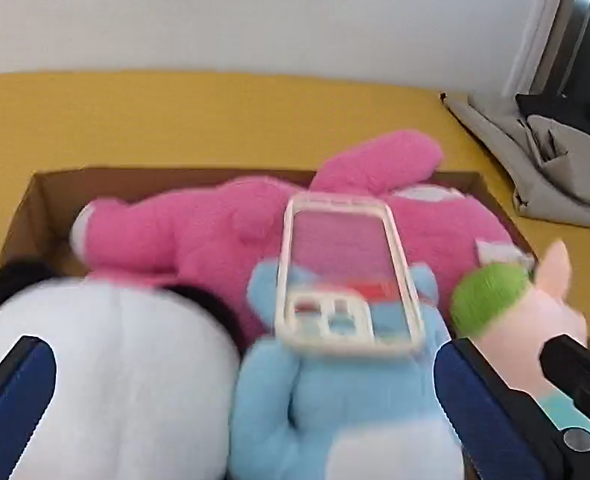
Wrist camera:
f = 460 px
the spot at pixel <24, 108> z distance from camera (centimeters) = 57.1
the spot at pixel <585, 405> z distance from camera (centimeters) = 12.6
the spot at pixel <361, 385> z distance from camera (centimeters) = 22.1
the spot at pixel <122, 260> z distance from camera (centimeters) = 32.9
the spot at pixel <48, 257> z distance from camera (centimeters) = 36.3
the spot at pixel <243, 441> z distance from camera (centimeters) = 21.6
